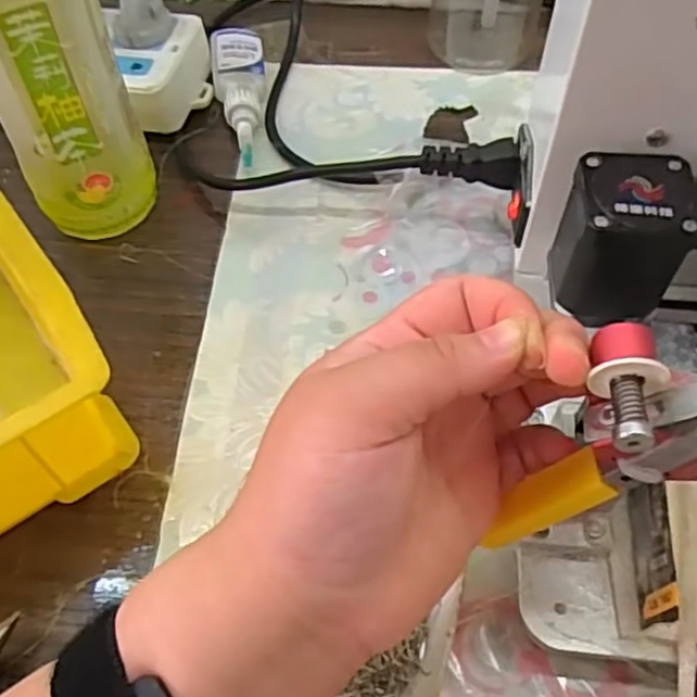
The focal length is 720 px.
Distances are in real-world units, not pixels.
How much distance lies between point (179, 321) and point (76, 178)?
0.289ft

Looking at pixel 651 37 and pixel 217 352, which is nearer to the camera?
pixel 651 37

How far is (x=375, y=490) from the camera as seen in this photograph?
0.180 metres

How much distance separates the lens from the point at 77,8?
311 mm

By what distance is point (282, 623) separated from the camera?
0.615 feet

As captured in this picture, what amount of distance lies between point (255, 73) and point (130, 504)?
0.279 metres

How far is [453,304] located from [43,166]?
0.808 ft

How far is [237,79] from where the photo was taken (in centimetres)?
44.3

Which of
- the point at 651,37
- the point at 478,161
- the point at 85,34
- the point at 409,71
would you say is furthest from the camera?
the point at 409,71

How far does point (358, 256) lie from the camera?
393mm

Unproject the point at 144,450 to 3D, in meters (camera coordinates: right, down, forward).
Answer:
(-0.093, 0.046, 0.329)

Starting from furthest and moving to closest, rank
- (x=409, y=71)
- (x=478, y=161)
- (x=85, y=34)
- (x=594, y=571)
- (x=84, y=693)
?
1. (x=409, y=71)
2. (x=478, y=161)
3. (x=85, y=34)
4. (x=594, y=571)
5. (x=84, y=693)

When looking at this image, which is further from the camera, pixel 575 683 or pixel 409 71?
pixel 409 71

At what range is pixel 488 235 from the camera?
39.5cm

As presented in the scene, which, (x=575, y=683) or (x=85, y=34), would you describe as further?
(x=85, y=34)

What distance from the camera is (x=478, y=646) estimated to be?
28.5cm

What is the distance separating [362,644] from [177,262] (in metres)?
0.255

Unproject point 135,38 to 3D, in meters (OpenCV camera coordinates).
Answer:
(-0.126, -0.183, 0.427)

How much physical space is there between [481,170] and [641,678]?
0.763 feet

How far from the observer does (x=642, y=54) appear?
256 mm

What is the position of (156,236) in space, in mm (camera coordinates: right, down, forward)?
(-108, -64, 409)

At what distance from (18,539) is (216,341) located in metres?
0.126

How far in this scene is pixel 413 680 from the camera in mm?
267
